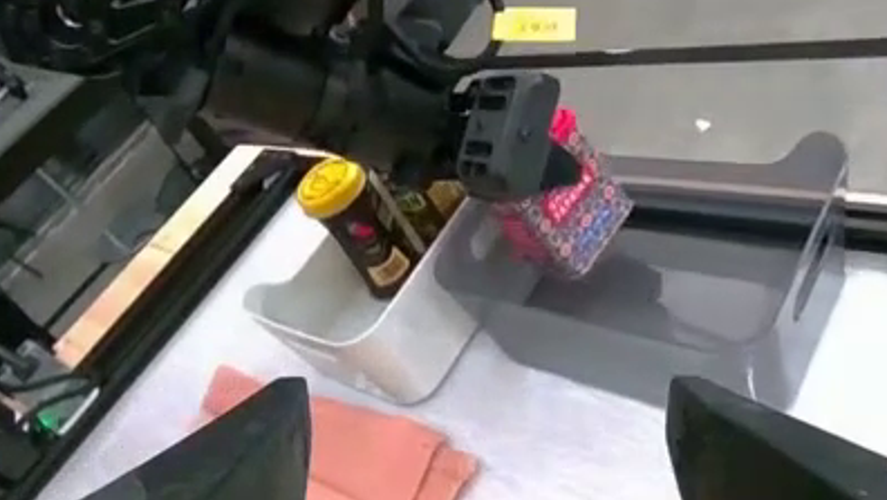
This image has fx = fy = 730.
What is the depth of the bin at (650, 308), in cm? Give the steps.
True size ~ 22.7 cm
Opposite edges: (435, 264), (843, 271)
Apparent size = sqrt((843 - 435)**2 + (271 - 264)**2) = 408 px
Distance = focal length * true size / apparent size = 730 * 22.7 / 408 = 40.6 cm
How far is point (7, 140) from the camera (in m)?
0.886
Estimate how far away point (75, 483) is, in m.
0.594
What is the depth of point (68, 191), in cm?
301.3
